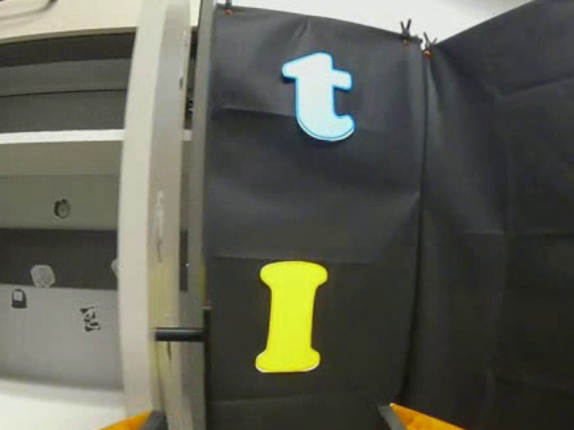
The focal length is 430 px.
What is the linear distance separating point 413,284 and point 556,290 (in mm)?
437

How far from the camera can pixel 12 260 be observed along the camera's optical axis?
0.70m

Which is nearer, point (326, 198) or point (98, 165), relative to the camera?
point (98, 165)

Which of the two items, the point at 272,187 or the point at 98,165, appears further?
the point at 272,187

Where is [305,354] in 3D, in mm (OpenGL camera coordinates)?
(50, -403, -1028)

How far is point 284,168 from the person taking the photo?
42.18 inches

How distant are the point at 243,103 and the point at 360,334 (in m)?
0.76

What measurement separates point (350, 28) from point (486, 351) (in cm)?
112.2

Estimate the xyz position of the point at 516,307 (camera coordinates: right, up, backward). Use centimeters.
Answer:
(54.2, -24.3, -87.0)

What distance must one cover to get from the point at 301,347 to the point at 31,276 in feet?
2.20

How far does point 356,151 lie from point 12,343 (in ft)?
3.27

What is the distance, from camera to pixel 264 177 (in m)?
1.05

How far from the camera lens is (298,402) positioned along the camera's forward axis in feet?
3.30

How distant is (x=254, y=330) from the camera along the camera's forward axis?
0.99m

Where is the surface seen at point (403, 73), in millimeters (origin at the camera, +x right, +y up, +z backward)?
(369, 506, -1233)

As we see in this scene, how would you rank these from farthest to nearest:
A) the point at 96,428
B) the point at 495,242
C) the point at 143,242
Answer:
the point at 495,242 > the point at 96,428 > the point at 143,242

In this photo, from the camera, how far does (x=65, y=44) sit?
48.6cm

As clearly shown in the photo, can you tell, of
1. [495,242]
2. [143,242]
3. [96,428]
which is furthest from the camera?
[495,242]

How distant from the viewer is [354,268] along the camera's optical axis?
1.10m

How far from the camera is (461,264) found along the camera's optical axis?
106.0 centimetres

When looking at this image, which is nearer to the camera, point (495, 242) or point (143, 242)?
point (143, 242)

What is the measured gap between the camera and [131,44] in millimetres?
519

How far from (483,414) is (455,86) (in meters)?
1.04
